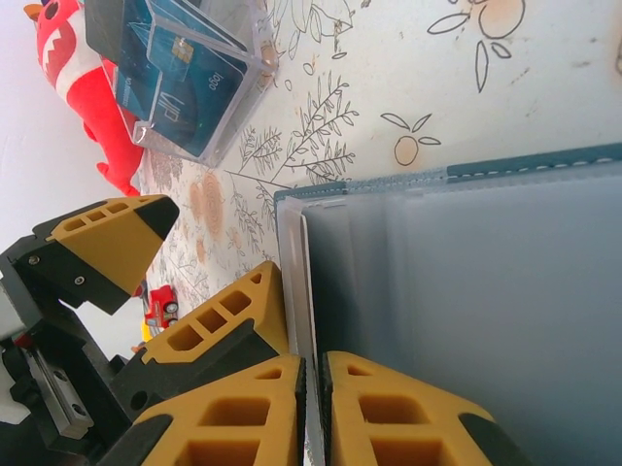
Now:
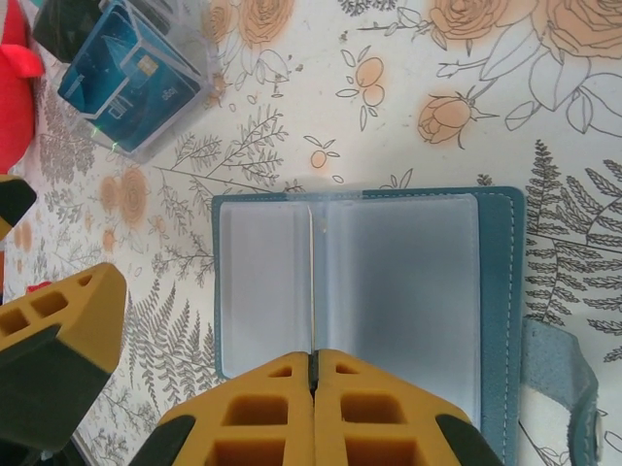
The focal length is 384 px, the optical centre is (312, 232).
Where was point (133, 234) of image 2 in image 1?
[217, 247]
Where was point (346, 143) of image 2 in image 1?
[451, 119]
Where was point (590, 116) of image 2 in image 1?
out of view
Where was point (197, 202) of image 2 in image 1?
[265, 214]
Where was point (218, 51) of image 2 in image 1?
[266, 10]
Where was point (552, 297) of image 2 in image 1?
out of view
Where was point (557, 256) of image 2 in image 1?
out of view
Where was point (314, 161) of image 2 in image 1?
[399, 155]
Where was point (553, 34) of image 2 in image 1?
out of view
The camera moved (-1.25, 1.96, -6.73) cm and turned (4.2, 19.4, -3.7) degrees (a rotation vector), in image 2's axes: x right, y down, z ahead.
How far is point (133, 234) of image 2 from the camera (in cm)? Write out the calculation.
In image 1: (217, 247)
Lens distortion: small
Corrected for the turn = (217, 247) rotated by (-4.2, -19.4, 3.7) degrees = (57, 268)
Disparity in x = 57 − 133 = -76 px
Pixels from centre = 57 − 312 = -255 px
Depth = (focal length × move right − pixels from centre × move ahead) / disparity = (384 × (-1.25) − (-255) × (-6.73)) / (-76) = (-480 − 1716.15) / (-76) = -2196.15 / (-76) = 28.9 cm
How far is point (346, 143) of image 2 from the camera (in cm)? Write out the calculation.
In image 1: (451, 119)
Lens distortion: small
Corrected for the turn = (451, 119) rotated by (-4.2, -19.4, 3.7) degrees = (320, 160)
Disparity in x = 320 − 346 = -26 px
Pixels from centre = 320 − 312 = 8 px
Depth = (focal length × move right − pixels from centre × move ahead) / disparity = (384 × (-1.25) − 8 × (-6.73)) / (-26) = (-480 − (-53.84)) / (-26) = -426.16 / (-26) = 16.4 cm
